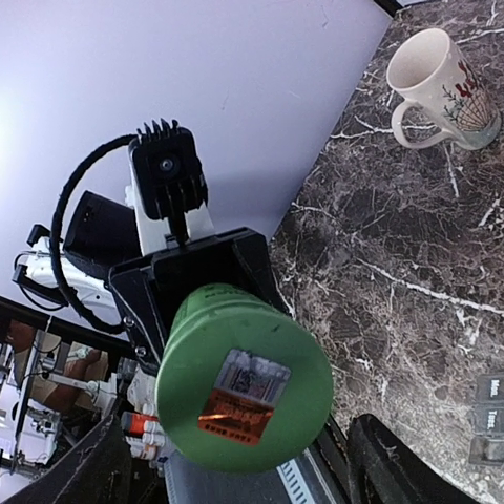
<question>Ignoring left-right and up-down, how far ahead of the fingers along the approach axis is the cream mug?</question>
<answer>Approximately 29.1 cm.</answer>
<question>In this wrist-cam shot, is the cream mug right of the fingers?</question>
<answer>yes</answer>
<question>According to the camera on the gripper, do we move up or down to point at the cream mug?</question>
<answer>The answer is up.</answer>
